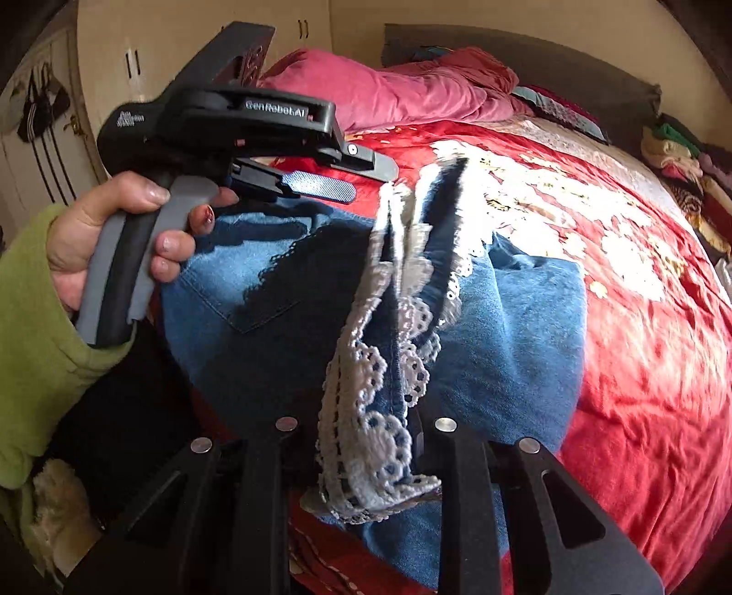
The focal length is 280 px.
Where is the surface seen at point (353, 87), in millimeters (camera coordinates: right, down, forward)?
(-19, -422, 435)

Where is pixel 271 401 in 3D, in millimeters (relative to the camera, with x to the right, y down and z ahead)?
(-53, 57, 148)

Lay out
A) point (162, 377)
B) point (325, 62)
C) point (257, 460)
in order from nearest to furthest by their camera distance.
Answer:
point (257, 460), point (162, 377), point (325, 62)

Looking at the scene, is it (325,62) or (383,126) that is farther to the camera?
(383,126)

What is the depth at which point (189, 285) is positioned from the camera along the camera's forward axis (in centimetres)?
18.6

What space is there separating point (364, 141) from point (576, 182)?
375 mm

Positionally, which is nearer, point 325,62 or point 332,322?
point 332,322

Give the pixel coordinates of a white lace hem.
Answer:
(366,366)

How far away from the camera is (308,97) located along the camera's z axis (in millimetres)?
99

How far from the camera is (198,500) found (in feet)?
0.146

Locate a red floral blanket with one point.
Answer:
(641, 366)

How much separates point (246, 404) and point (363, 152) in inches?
6.41

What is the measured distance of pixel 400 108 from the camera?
524 mm

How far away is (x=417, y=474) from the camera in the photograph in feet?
0.225

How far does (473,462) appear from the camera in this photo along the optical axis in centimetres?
6.0

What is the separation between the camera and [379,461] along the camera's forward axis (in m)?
0.069

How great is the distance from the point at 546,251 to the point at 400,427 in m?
0.233

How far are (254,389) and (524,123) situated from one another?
1.114 metres

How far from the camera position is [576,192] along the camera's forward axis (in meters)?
0.317
